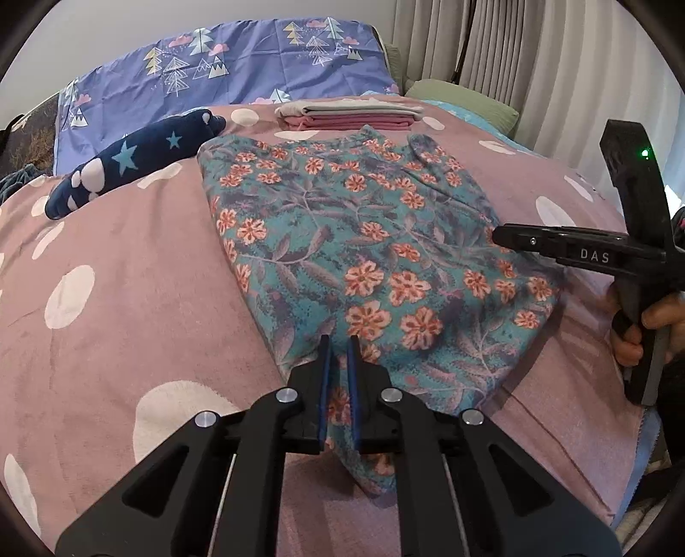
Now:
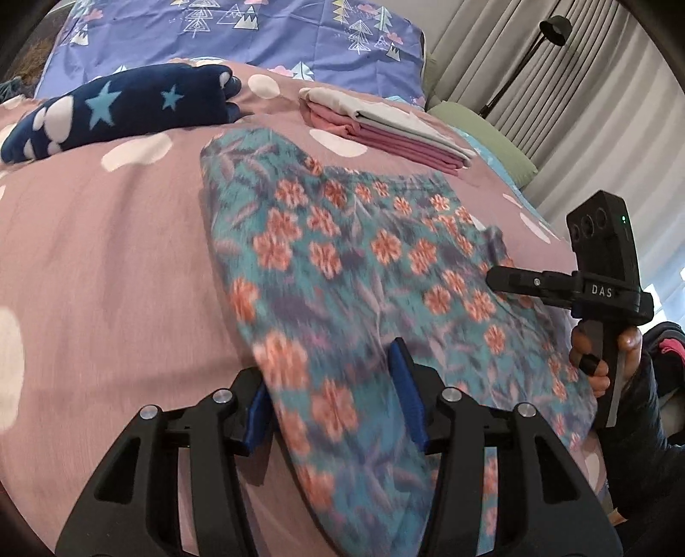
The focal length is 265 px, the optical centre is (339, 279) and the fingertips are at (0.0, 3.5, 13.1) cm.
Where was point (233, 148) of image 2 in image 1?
[211, 146]
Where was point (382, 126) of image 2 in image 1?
[330, 112]
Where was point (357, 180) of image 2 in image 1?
[296, 145]
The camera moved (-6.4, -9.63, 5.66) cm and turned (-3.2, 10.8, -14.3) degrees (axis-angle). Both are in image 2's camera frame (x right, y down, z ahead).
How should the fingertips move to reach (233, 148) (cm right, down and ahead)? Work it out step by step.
Same point in image 1: (211, 146)
Lens distortion: too large to triangulate
Depth ≈ 12.2 cm
Right of the camera ≈ -5.7 cm
Down from the camera ≈ -7.1 cm
From the fingertips = (right, down, depth) - fingertips = (-5.7, -7.1, 12.2) - (0.0, 3.5, 13.1) = (-5.7, -10.6, -0.9) cm
If I closed now, would that point be between the fingertips? no
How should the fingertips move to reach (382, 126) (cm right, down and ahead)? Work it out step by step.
Same point in image 1: (330, 112)
Lens distortion: large, but it mostly cancels out here
With the camera's turn undone = (330, 112) rotated by (3.2, -10.8, 14.3) degrees = (324, 86)
Disparity in x = 324 - 382 = -58 px
Pixels from centre = 324 - 339 = -15 px
Depth = (focal length × move right - pixels from centre × move ahead) / disparity = (265 × (-6.4) - (-15) × 5.66) / (-58) = (-1696 - (-84.9)) / (-58) = -1611.1 / (-58) = 27.8 cm
Right of the camera ≈ 5.2 cm
Down from the camera ≈ -18.4 cm
From the fingertips = (right, down, depth) - fingertips = (5.2, -18.4, 27.8) - (0.0, 3.5, 13.1) = (5.2, -21.9, 14.7) cm
If I closed now, would that point be between the fingertips? no
